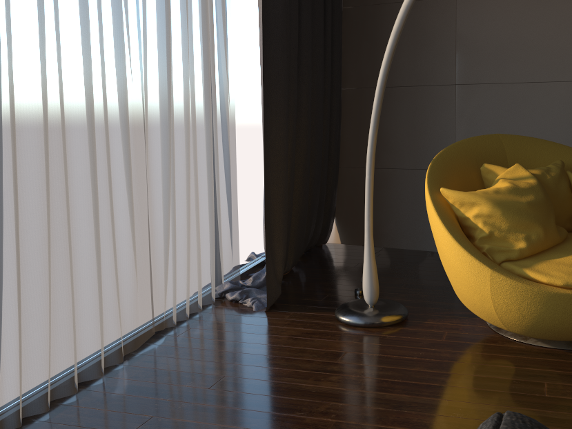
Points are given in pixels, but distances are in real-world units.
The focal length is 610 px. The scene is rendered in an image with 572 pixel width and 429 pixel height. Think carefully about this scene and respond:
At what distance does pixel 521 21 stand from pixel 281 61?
2.11 m

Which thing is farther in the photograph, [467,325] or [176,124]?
[176,124]

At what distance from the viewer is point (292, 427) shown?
2163mm

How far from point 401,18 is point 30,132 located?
158 centimetres

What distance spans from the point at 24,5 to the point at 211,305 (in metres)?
2.00

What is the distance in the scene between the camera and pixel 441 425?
82.4 inches

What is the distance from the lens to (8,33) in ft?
7.14

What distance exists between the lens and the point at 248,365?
9.05 feet

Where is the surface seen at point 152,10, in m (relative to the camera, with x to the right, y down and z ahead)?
(-0.64, -1.00, 3.06)

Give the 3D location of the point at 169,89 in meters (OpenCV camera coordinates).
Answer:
(-0.57, -0.62, 3.11)

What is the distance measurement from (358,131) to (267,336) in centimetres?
264

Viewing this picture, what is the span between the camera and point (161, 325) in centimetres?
321

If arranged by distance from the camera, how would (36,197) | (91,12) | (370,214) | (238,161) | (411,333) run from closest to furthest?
(36,197) < (91,12) < (411,333) < (370,214) < (238,161)

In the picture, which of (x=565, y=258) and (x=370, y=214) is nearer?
(x=565, y=258)

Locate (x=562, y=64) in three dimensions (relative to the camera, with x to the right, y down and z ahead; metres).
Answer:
(2.12, -1.16, 4.40)

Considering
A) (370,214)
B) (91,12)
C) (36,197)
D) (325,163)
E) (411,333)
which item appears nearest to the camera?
(36,197)

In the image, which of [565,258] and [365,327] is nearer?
[565,258]

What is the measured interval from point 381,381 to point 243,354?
2.33ft

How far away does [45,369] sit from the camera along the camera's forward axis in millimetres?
2388

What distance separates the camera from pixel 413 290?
12.7ft

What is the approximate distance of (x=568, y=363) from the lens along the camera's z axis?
2543 millimetres

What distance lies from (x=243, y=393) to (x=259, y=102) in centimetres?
267

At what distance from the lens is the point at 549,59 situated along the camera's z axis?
4.43 m
